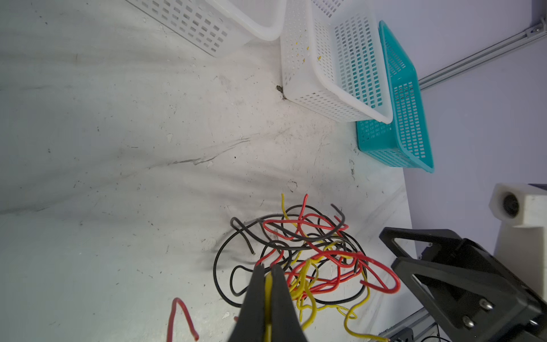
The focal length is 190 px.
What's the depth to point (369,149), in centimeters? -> 48.6
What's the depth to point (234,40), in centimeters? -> 23.7
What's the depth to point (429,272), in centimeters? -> 17.1
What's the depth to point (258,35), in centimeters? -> 20.5
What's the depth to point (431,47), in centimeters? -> 61.6
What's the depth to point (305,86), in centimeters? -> 30.7
